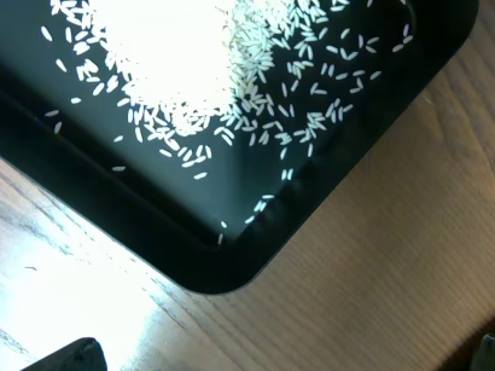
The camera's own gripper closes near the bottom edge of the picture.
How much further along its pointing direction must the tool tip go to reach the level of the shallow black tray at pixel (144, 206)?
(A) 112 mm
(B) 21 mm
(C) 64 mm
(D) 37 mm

(A) 112 mm

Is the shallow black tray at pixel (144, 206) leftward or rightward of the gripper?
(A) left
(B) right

(A) left

